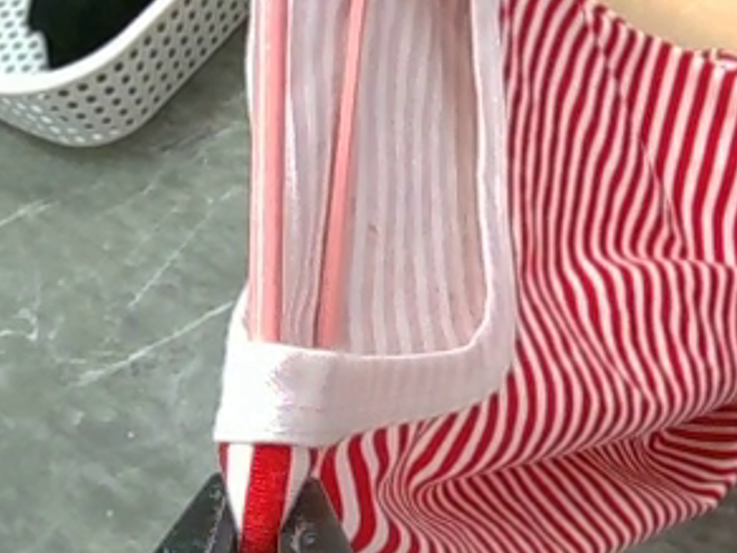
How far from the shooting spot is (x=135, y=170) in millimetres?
618

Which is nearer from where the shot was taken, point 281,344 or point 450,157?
point 281,344

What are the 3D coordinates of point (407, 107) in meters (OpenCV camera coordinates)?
(0.006, -0.027, 0.162)

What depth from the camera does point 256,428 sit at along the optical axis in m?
0.119

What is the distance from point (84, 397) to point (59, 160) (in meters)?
0.175

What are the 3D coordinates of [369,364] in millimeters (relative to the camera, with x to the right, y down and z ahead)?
(0, 12, 134)

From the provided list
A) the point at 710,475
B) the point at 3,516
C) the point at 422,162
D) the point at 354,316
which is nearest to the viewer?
the point at 354,316

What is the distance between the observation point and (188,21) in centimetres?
59.9

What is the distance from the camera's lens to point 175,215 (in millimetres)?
595

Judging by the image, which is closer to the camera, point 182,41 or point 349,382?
point 349,382

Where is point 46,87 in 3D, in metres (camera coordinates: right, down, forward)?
(-0.178, -0.104, 0.549)

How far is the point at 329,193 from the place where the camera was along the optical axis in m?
0.135

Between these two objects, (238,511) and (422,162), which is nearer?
(238,511)

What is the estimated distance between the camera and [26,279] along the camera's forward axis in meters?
0.587

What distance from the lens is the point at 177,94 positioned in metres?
0.646

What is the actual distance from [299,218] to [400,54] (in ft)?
0.149

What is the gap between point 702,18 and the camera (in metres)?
0.609

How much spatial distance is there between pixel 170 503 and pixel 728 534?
0.883 feet

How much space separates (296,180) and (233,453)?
1.40 inches

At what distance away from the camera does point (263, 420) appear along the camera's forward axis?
11.9 cm

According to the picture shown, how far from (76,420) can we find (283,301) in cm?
44.1

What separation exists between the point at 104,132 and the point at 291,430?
524mm

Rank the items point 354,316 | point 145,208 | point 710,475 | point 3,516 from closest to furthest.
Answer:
point 354,316
point 710,475
point 3,516
point 145,208
